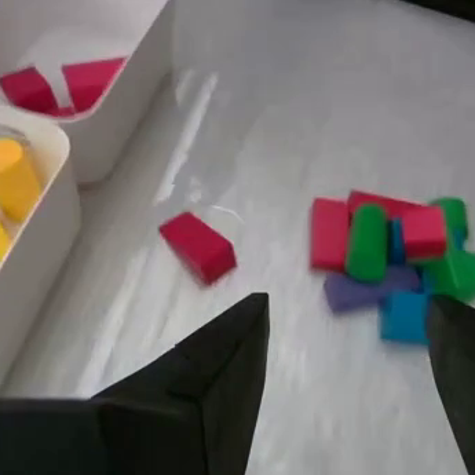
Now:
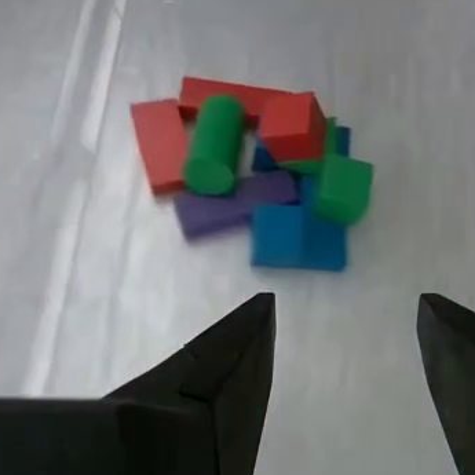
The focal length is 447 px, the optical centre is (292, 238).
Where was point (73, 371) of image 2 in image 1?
hidden
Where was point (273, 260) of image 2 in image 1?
[398, 336]
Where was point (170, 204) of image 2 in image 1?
[321, 282]
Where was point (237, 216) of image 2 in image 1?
[374, 298]
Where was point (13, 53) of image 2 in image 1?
[208, 155]
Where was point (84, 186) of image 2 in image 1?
[255, 260]
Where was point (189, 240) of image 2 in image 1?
[333, 312]
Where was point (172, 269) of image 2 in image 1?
[319, 333]
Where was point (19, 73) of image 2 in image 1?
[212, 170]
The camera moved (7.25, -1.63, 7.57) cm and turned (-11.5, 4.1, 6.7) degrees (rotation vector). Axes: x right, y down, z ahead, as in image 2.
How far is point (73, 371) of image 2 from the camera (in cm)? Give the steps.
Same point in image 1: hidden, so can't triangulate
Depth ≈ 24.0 cm
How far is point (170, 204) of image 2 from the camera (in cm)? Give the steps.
Same point in image 1: (321, 282)
Lens distortion: small
Without the rotation = (321, 282) rotated by (11.5, -4.1, -6.7) degrees = (289, 190)
Disparity in x = 289 - 170 = 119 px
Pixels from centre = 289 - 292 = -3 px
Depth = (focal length × move right - pixels from centre × move ahead) / disparity = (447 × 7.25 - (-3) × 7.57) / 119 = (3240.75 - (-22.71)) / 119 = 3263.46 / 119 = 27.4 cm
